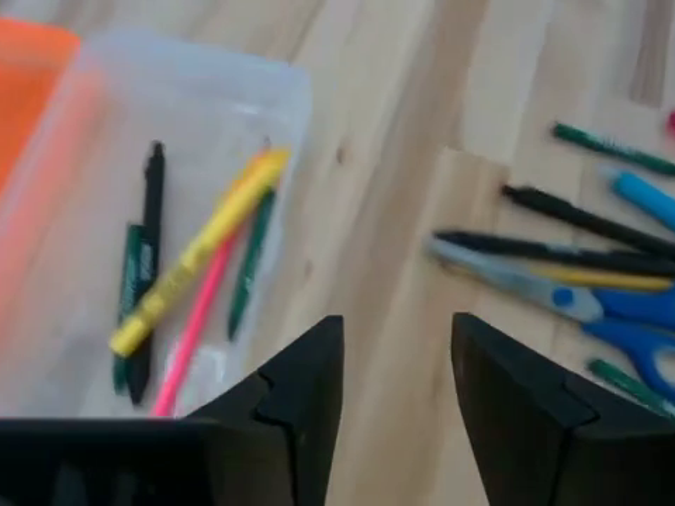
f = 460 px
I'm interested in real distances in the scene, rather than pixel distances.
Between the point at (643, 305) and the point at (206, 464), the distance is 0.265 m.
Between the point at (333, 26) and the point at (255, 360), the distance is 0.230 m.
Between the point at (214, 135) and the point at (637, 283), the distance is 0.260 m.
